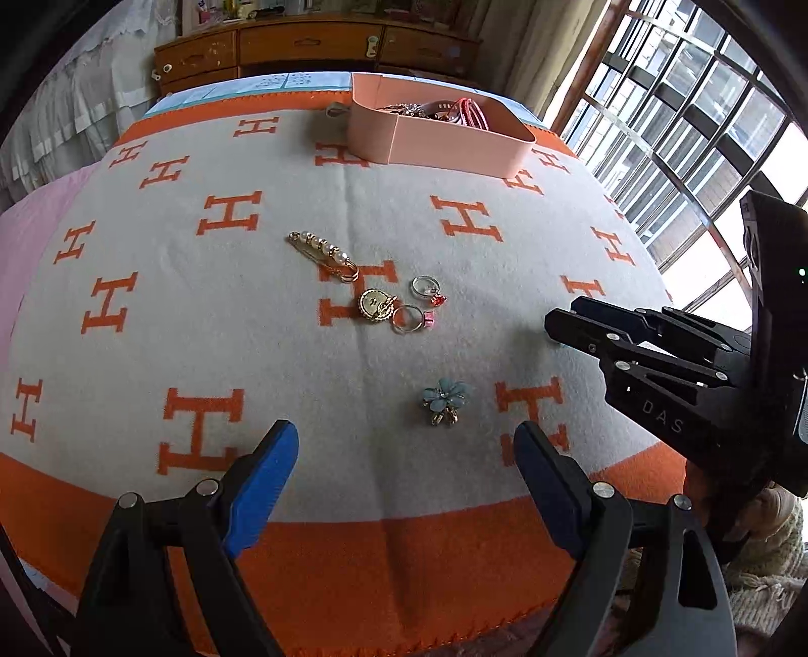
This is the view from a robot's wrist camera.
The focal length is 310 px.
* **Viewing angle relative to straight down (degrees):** 31
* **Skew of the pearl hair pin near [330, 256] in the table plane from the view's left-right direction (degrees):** 36
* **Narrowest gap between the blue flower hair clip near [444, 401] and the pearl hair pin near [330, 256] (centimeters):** 7.2
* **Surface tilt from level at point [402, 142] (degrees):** 89
